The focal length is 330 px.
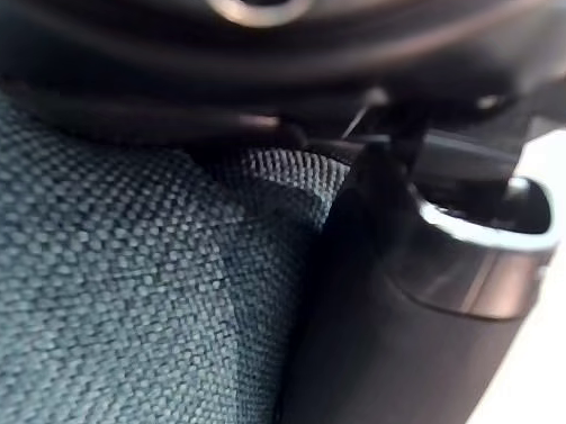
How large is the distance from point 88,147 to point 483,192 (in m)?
0.071

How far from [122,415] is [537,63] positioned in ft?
0.287

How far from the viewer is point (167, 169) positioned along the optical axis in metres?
0.065

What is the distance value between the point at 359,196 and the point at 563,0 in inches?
1.40

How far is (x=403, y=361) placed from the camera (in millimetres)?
59

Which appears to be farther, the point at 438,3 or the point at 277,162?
the point at 277,162

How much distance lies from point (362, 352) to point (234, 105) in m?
0.050

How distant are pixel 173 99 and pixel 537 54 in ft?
0.176

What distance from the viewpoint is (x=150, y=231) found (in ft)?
0.197

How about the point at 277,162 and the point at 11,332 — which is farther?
the point at 277,162

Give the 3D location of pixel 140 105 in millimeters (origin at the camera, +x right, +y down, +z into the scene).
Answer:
(-23, -17, 56)

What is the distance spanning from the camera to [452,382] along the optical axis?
0.194 ft

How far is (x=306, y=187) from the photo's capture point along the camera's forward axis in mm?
73

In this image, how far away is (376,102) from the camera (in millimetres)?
58

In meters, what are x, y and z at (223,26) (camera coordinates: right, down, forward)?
(-0.008, -0.024, 0.047)

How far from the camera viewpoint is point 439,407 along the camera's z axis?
6.1 cm

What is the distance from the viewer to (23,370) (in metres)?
0.049

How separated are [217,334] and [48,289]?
0.029 metres

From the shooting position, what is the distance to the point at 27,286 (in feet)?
0.165

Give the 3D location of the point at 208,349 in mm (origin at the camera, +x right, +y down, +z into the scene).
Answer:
(-14, 26, 61)
